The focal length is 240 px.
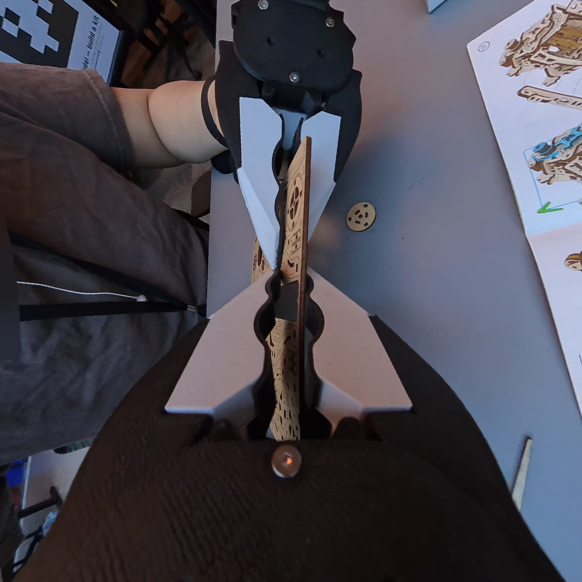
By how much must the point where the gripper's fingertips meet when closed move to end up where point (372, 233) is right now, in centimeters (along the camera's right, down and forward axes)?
(7.1, -3.6, 5.7)

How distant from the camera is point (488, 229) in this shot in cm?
16.2

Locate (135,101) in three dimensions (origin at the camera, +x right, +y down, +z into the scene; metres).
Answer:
(-0.205, -0.249, 0.321)

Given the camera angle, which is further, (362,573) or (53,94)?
(53,94)

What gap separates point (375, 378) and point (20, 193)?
354mm

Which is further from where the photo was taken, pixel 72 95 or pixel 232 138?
pixel 72 95

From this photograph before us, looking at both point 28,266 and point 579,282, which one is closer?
point 579,282

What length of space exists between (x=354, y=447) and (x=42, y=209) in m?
0.351

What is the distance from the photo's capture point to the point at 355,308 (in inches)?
3.94

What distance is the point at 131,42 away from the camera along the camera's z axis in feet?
1.975

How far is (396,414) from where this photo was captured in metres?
0.063

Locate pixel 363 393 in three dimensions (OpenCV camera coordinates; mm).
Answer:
(20, 28, 67)

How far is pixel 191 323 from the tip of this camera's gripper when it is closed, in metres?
0.250

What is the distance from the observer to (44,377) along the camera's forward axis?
0.236 metres

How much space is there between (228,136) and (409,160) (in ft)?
0.476

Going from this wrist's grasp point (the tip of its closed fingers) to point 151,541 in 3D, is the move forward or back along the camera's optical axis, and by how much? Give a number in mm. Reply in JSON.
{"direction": "back", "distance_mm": 113}

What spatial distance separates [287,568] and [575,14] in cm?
29.4

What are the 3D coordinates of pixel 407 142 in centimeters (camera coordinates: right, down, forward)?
(9.6, -12.2, 20.1)

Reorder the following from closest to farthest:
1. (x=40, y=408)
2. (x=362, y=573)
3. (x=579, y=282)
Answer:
1. (x=362, y=573)
2. (x=579, y=282)
3. (x=40, y=408)

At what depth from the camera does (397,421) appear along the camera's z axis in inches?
2.41

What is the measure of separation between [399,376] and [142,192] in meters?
0.391

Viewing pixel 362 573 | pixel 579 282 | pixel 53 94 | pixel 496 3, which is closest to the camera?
pixel 362 573

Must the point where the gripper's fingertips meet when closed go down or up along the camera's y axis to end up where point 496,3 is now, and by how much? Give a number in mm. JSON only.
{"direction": "up", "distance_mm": 193}

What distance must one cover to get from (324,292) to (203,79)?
95.94 inches

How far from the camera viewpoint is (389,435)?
0.191 feet

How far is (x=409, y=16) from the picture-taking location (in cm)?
21.3

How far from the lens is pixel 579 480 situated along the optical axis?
126mm
